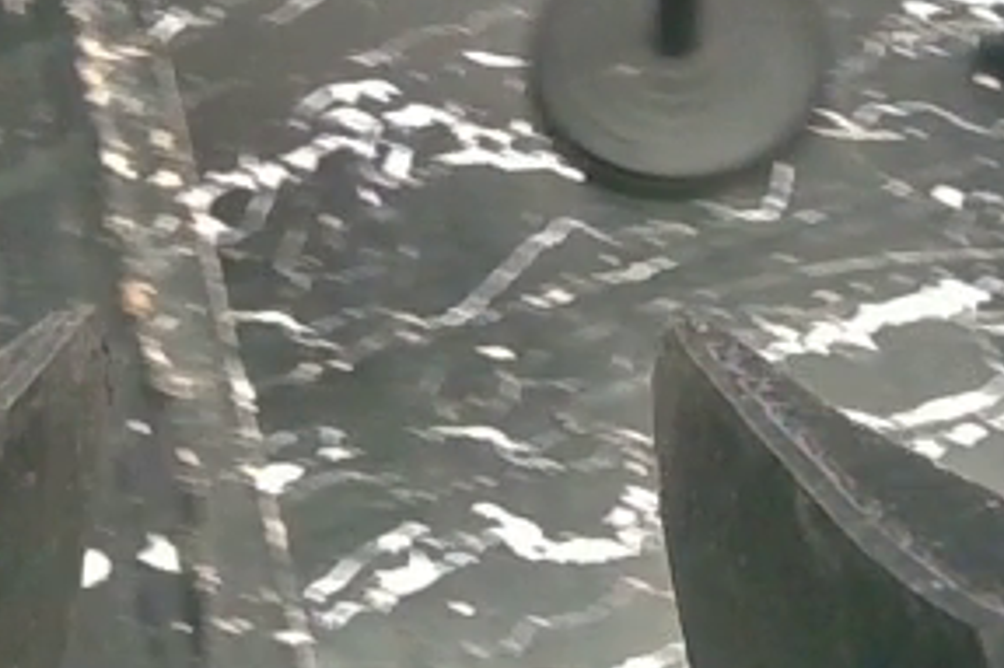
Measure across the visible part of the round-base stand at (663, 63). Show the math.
Real size ≈ 10.4 cm
Edge pixels: (538, 42), (820, 91)
Apparent size = √((820 − 538)² + (91 − 42)²) = 286 px
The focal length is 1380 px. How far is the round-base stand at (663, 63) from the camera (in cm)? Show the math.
Distance = focal length × real size ÷ apparent size = 1380 × 10.4 ÷ 286 = 50.2 cm
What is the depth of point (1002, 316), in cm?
45.4
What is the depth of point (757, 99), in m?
0.497
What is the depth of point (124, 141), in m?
0.543
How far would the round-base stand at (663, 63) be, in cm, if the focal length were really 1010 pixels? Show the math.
Distance = focal length × real size ÷ apparent size = 1010 × 10.4 ÷ 286 = 36.7 cm
